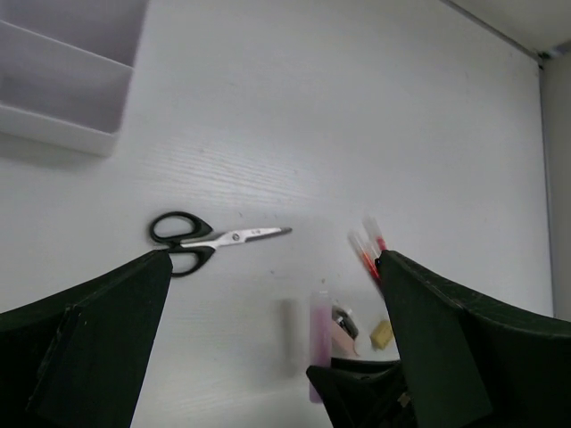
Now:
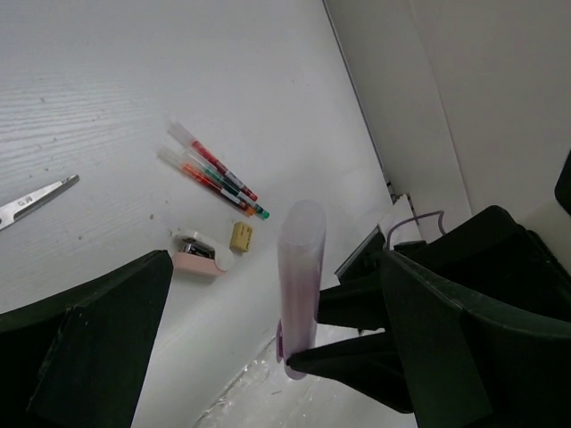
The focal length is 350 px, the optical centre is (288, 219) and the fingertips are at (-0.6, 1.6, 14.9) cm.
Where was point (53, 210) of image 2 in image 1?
[267, 245]
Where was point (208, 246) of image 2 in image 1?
[355, 327]
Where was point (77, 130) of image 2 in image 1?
[304, 198]
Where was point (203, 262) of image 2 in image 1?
[346, 338]
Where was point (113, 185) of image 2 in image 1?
[309, 245]
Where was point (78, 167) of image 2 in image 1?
[294, 223]
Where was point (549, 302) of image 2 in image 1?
out of view
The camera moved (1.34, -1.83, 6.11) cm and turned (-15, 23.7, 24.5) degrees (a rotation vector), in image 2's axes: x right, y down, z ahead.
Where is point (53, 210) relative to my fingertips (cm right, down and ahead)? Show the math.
Match in image 1: (267, 245)
Lens distortion: small
With the camera's turn undone = (267, 245) rotated by (15, -23.7, -24.5) degrees = (106, 193)
Parallax in x = 106 - 53 = 53 px
Pixels from centre = 106 - 288 = -182 px
Depth = (focal length · move right - pixels from centre · move ahead) / parallax = (350 · 1.34 - (-182) · 6.11) / 53 = (469 - (-1112.02)) / 53 = 1581.02 / 53 = 29.8 cm
Right of the camera ≈ -20.2 cm
Down from the camera ≈ -0.7 cm
Offset = (right, down, depth) - fingertips = (-20.2, -0.7, 29.8) - (-0.6, 1.6, 14.9) = (-19.6, -2.3, 14.9) cm
Between the fingers? no
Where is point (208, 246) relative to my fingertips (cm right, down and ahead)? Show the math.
Match in image 1: (355, 327)
Lens distortion: small
With the camera's turn undone = (355, 327) rotated by (15, -23.7, -24.5) degrees = (230, 228)
Parallax in x = 230 - 208 = 22 px
Pixels from centre = 230 - 288 = -58 px
Depth = (focal length · move right - pixels from centre · move ahead) / parallax = (350 · 1.34 - (-58) · 6.11) / 22 = (469 - (-354.38)) / 22 = 823.38 / 22 = 37.4 cm
Right of the camera = (x - centre x) · depth / focal length = (208 - 288) · 37.4 / 350 = -8.5 cm
Down from the camera = (y - centre y) · depth / focal length = (246 - 219) · 37.4 / 350 = 2.9 cm
Offset = (right, down, depth) - fingertips = (-8.5, 2.9, 37.4) - (-0.6, 1.6, 14.9) = (-7.9, 1.3, 22.5) cm
Between the fingers? no
